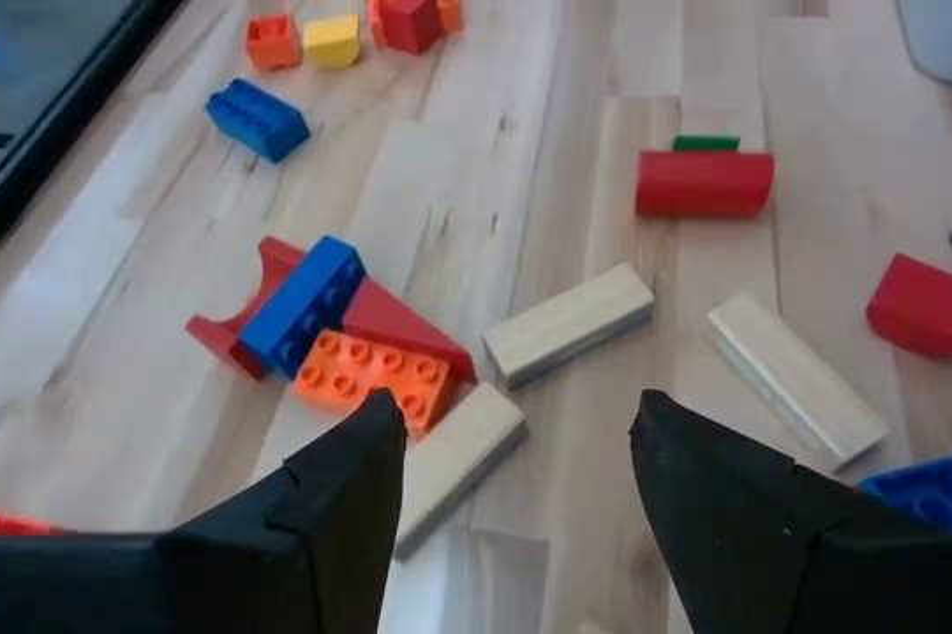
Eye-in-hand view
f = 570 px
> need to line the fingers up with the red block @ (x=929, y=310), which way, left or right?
Right.
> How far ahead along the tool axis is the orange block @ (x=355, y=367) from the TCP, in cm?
Approximately 13.1 cm.
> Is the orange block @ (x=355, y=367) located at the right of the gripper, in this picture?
No.
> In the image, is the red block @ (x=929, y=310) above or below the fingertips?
Above.
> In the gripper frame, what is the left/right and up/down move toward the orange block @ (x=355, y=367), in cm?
Left by 5.8 cm, then down by 4.8 cm.
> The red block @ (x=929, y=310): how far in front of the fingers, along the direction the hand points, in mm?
Approximately 117 mm.
